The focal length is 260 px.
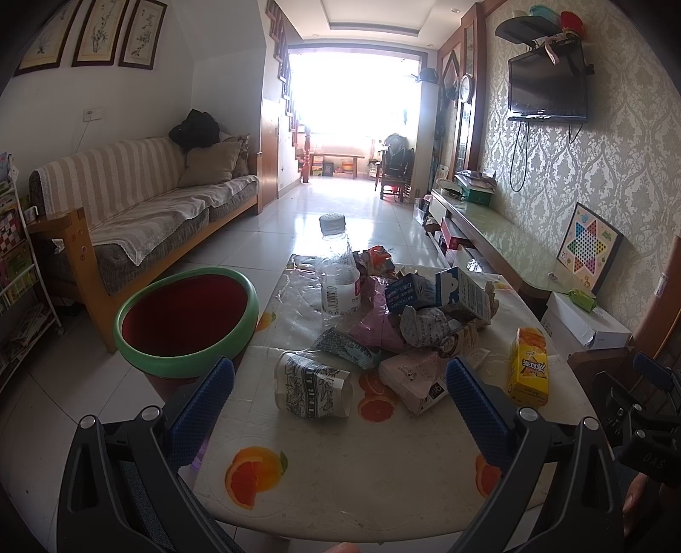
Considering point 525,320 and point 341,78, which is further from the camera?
point 341,78

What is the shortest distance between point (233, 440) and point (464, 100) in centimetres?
268.5

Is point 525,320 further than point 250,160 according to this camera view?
No

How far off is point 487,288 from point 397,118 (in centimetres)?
402.5

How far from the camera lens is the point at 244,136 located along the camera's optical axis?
186.3 cm

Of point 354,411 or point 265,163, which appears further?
point 265,163

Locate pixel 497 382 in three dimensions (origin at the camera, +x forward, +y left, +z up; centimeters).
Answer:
(30.1, -21.9, -13.4)

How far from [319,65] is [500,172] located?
3.378 metres

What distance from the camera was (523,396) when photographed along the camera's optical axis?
0.254 metres

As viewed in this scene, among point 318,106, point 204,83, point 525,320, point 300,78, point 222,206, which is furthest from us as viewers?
point 318,106

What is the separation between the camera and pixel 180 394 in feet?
0.250

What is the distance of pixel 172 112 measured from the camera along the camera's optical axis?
1602 mm

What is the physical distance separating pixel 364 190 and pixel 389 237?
1.846 metres

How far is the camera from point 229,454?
0.667 feet

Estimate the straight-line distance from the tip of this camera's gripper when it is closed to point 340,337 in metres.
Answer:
0.210

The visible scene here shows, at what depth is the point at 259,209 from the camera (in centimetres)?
229.6

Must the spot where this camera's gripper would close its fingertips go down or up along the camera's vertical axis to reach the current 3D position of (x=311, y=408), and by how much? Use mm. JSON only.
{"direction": "down", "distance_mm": 90}

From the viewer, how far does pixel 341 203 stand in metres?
2.814

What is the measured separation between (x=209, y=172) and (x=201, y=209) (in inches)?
25.89

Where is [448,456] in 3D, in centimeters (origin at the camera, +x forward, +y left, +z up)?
(21.4, -11.3, -17.8)

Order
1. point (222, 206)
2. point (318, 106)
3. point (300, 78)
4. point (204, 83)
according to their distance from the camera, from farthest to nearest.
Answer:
1. point (318, 106)
2. point (300, 78)
3. point (204, 83)
4. point (222, 206)

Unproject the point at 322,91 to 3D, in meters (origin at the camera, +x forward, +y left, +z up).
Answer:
(3.286, 0.288, 3.075)

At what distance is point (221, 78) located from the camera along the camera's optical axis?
5.573 ft

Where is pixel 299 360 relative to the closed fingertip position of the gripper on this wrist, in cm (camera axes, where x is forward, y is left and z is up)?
(14.4, 4.5, -4.6)

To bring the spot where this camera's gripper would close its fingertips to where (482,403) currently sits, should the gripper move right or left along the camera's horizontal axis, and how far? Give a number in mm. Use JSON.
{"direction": "right", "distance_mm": 50}

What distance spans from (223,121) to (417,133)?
2205 mm

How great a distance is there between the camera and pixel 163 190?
1524 millimetres
